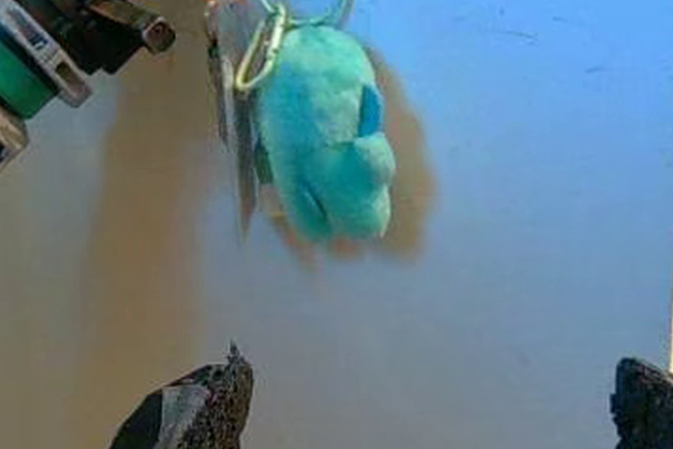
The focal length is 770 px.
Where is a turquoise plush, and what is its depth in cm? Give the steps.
Pixel: (330, 157)
Edge pixels: (302, 27), (347, 239)
Apparent span = √((347 - 302)² + (239 - 27)²) = 217 px
Real span ≈ 9.4 cm
Distance from the camera = focal length × real span / apparent span = 770 × 9.4 / 217 = 33.4 cm
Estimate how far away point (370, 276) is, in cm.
36.9
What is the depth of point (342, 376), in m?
0.399
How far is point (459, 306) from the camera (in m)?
0.351
